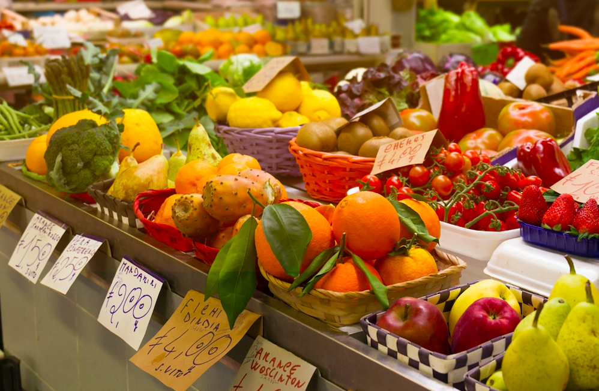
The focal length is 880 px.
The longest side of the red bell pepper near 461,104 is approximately 146 millimetres.
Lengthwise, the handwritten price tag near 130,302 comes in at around 104 millimetres.
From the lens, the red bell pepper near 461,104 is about 1611 millimetres away.
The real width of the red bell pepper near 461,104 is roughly 75 millimetres.
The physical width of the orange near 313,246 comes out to 89 millimetres.
